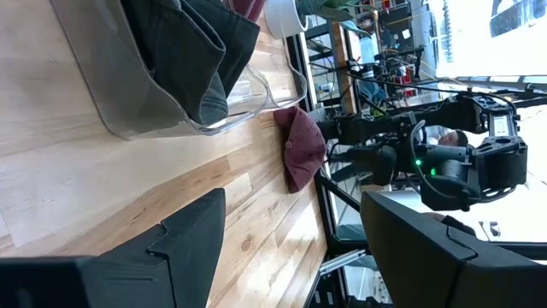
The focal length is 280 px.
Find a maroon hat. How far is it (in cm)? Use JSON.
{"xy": [304, 150], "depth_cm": 62.3}
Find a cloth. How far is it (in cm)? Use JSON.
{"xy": [194, 38], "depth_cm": 20.0}
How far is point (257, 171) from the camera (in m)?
0.528
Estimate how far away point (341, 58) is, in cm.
174.1
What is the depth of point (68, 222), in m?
0.226
